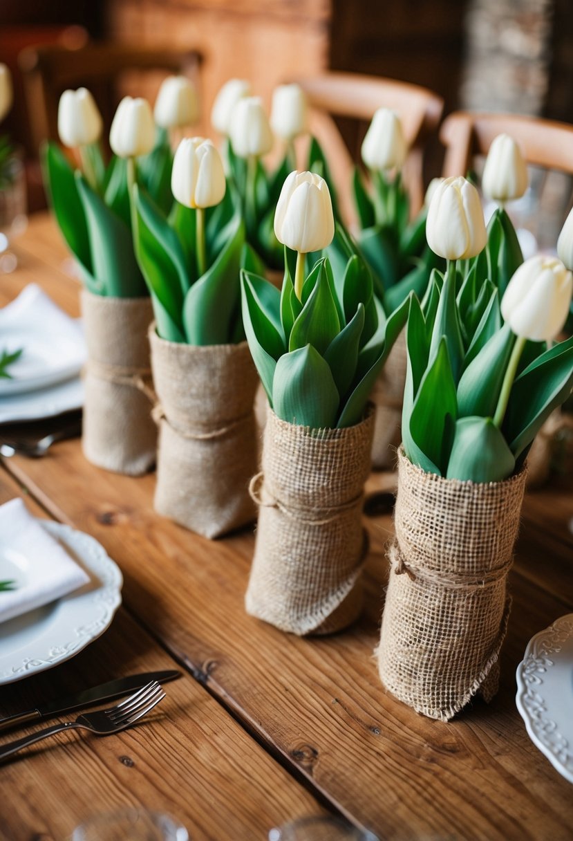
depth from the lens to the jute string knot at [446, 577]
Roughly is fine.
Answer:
about 0.91m
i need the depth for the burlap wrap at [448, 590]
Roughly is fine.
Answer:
about 0.91m
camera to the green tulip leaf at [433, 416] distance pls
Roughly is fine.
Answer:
about 0.89m
